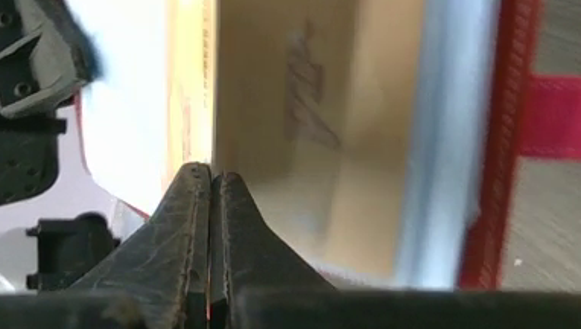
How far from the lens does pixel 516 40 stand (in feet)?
0.417

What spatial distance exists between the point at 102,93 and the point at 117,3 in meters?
0.032

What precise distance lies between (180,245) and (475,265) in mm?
73

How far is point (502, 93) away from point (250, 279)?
72 millimetres

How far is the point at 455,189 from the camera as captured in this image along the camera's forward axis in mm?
134

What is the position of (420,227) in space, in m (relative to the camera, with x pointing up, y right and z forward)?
(-0.013, 0.026, 0.140)

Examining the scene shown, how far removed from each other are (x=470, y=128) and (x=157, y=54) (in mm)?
86

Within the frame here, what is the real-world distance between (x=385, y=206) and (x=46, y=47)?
0.456 ft

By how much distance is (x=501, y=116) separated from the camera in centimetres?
13.3

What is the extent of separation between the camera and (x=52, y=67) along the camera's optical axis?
22.1 centimetres

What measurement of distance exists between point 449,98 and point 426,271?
3.8 centimetres

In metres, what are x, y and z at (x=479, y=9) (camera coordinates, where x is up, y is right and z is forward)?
(0.028, 0.034, 0.120)

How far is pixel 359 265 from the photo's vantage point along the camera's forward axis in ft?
0.486

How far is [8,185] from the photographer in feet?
1.254

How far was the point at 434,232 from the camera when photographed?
0.139 meters

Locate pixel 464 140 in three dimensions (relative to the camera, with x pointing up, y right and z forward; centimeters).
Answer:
(0.5, 3.3, 12.9)

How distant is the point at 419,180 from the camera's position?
136 mm

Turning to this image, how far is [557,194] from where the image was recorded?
0.277m
